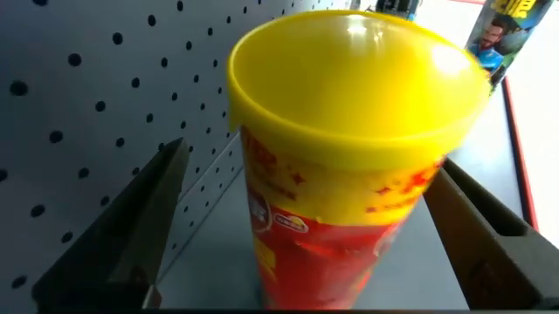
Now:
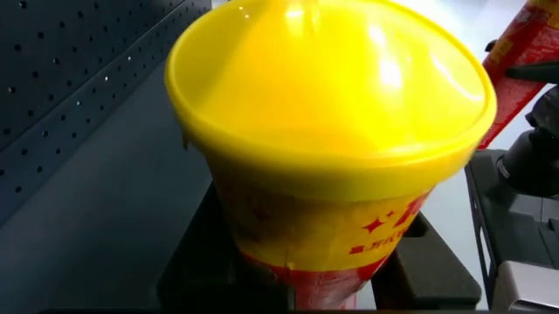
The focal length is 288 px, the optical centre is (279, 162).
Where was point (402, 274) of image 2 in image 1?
on the gripper
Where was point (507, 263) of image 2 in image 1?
out of view
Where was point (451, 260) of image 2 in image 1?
on the gripper
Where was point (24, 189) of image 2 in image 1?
[191, 222]
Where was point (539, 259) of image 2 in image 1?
out of view
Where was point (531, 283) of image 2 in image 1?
out of view
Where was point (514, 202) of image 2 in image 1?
out of view
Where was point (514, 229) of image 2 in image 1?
out of view
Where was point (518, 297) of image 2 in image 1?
out of view
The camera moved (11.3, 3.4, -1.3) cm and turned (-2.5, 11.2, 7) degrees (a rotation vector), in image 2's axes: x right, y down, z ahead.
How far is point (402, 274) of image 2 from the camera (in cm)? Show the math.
Same point in image 1: it moves with the camera, so can't triangulate
Depth by eye ≈ 6.9 cm
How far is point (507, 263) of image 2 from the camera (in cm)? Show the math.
Same point in image 1: out of view, so can't triangulate
Depth by eye ≈ 34.5 cm
